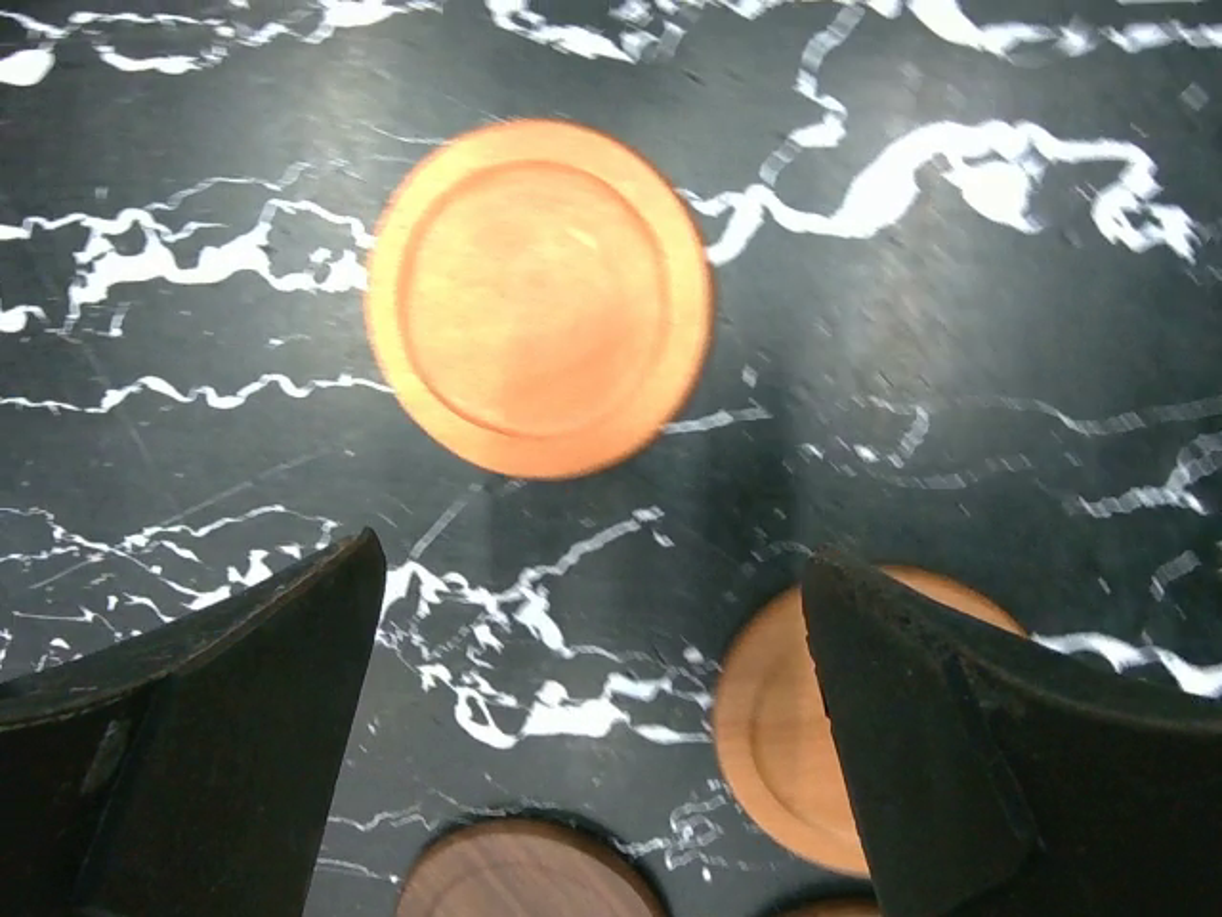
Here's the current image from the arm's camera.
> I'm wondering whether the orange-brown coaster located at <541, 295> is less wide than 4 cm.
no
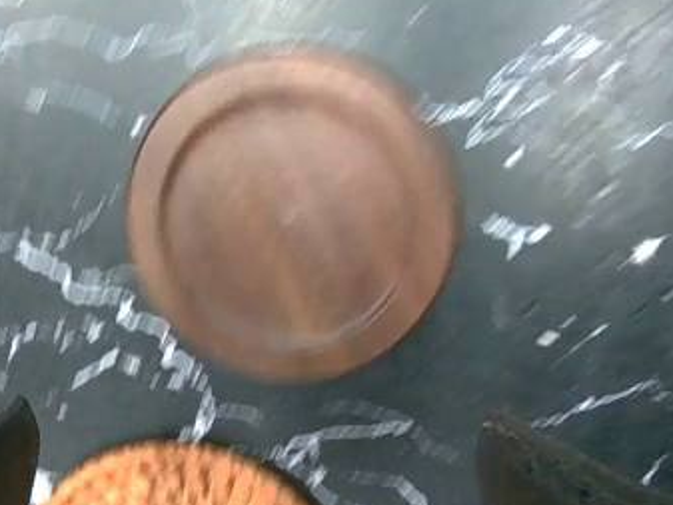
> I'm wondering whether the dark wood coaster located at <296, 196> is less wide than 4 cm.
no
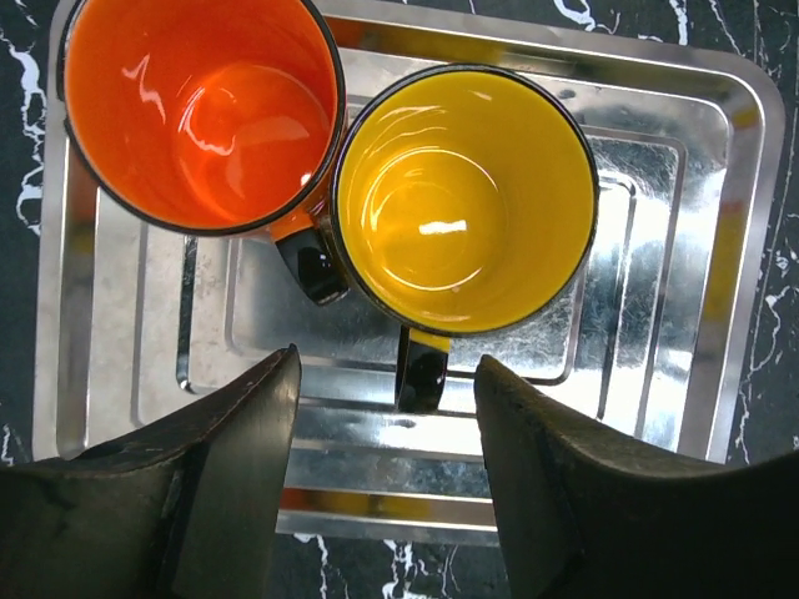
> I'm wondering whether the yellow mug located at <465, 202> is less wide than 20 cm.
yes
